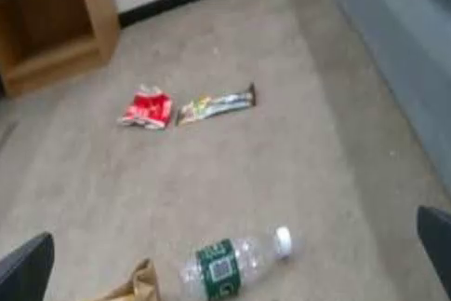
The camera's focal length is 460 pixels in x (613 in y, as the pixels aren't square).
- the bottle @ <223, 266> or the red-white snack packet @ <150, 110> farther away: red-white snack packet
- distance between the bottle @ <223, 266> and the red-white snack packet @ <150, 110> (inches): 24.1
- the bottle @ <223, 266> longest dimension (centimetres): 17.7
